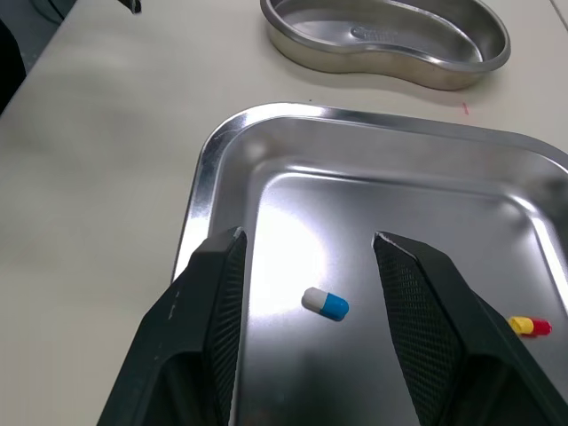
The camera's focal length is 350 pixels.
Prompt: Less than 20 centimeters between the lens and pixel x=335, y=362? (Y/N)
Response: Y

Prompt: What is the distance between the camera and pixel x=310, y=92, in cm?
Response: ~23.1 centimeters

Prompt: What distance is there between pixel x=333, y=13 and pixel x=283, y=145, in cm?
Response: ~16.2 centimeters

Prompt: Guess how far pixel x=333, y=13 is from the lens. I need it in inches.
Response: ~10.8 inches

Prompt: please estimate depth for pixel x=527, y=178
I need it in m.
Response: ~0.193 meters

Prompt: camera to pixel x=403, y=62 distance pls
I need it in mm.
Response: ~235 millimeters

